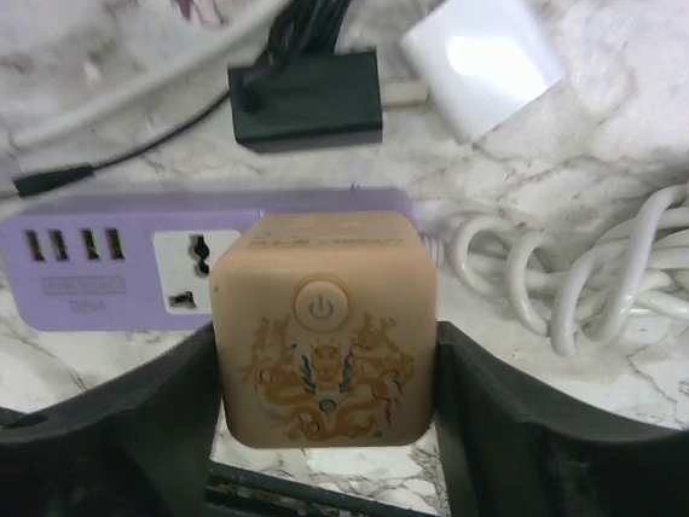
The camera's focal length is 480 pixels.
Q: Give a pixel on any cube plug, and its distance along the optical axis in inches.
A: (x=322, y=341), 4.6 inches
Q: At which pixel can you see the black adapter, and how far away, in inches?
A: (x=306, y=99), 6.0 inches
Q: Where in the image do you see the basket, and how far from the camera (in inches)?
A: I can't see the basket here.
Q: Can the camera see the thin black lead right now? True or false?
A: True
Q: Point to a white adapter.
A: (x=484, y=53)
